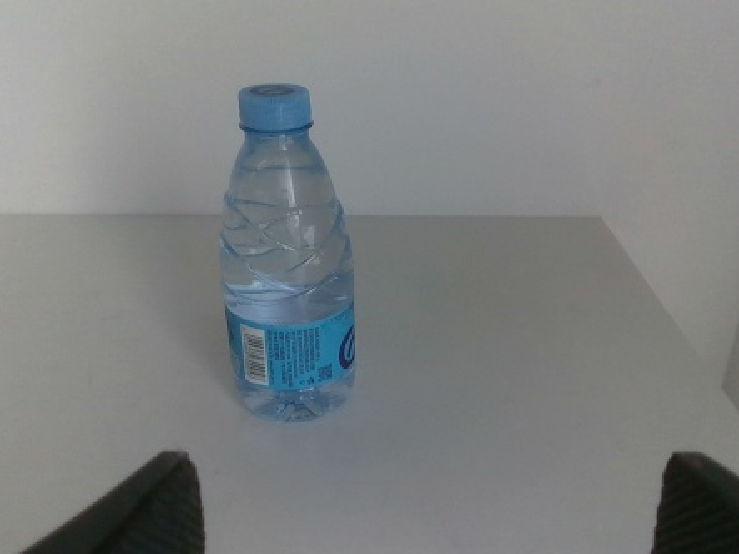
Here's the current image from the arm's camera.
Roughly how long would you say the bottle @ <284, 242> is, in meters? Around 0.165 m long.
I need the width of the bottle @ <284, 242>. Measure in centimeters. Roughly 6.3 cm.
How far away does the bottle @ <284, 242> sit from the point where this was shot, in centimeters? 35.1 cm from the camera.
